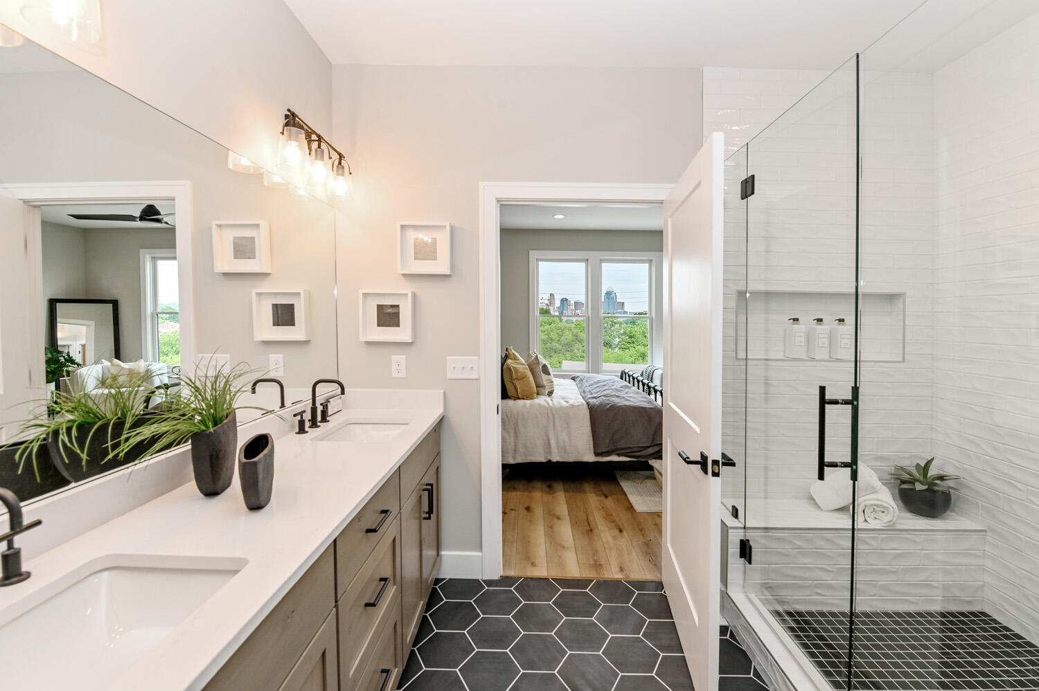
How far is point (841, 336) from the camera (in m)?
2.275
